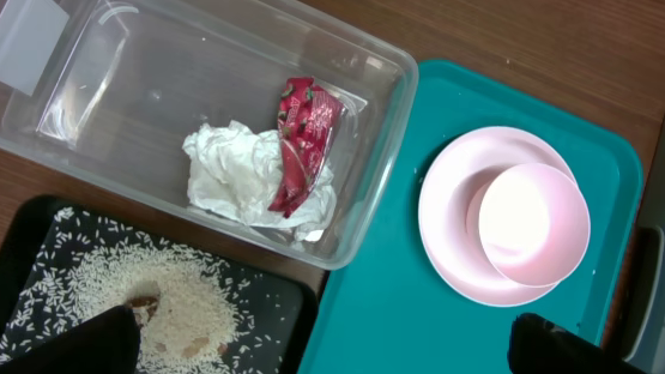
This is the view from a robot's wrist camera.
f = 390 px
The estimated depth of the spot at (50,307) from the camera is 34.8 cm.
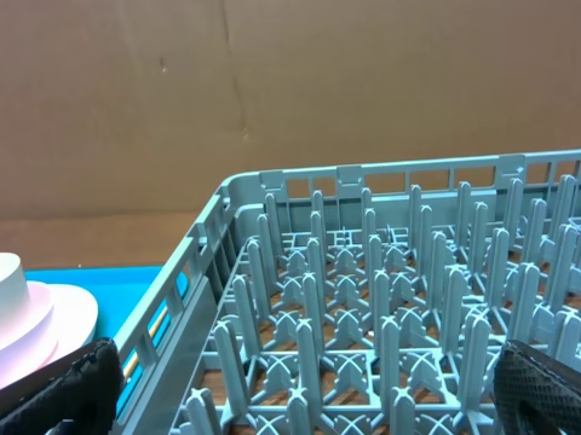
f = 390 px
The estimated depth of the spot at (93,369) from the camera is 8.5 cm.
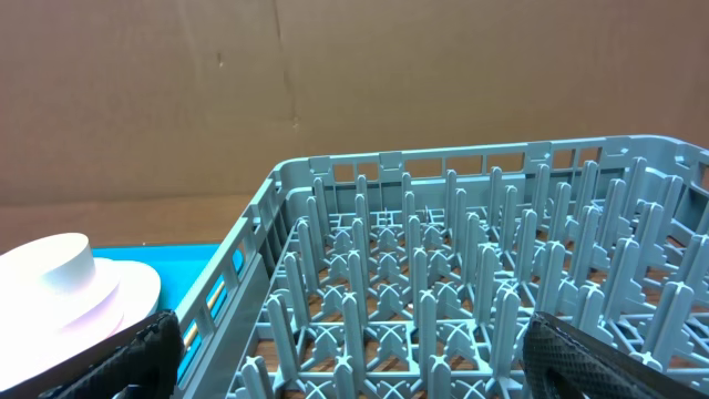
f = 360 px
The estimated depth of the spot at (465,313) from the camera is 32.6 cm.
